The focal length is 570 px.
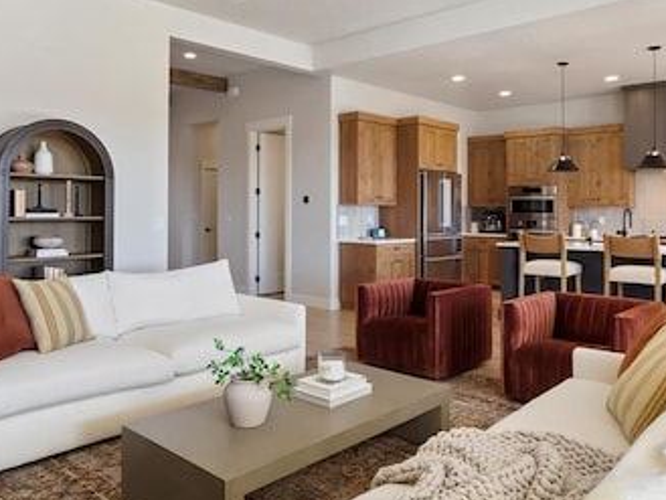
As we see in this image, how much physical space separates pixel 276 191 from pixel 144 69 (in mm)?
3303

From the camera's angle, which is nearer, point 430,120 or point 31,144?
point 31,144

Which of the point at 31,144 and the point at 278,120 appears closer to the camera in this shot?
the point at 31,144

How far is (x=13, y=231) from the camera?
451 cm

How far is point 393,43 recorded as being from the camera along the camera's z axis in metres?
5.80

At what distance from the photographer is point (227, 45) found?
576cm

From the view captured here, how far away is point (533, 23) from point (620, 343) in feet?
9.85

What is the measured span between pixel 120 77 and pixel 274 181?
11.0 ft

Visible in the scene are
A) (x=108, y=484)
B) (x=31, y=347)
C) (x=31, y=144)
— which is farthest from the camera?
(x=31, y=144)

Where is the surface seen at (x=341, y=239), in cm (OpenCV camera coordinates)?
(9, -15, 725)

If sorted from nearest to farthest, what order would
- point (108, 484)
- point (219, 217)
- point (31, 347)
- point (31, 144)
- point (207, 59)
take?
point (108, 484), point (31, 347), point (31, 144), point (207, 59), point (219, 217)

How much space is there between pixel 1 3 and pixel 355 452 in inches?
164

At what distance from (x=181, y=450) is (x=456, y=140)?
7118 millimetres

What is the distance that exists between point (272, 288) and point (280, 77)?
9.79 ft

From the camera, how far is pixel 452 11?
533 centimetres

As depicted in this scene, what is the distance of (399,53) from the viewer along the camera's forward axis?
5871mm

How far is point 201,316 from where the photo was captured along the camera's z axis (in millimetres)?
4093

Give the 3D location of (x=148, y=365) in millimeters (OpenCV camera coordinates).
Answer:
(-1014, 620, 3176)

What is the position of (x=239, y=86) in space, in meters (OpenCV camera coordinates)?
(-1.31, -2.31, 7.83)

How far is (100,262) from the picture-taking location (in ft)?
15.9

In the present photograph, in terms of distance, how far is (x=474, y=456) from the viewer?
1.73 metres

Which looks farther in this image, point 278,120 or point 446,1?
point 278,120

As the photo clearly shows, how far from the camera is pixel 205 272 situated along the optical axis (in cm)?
426
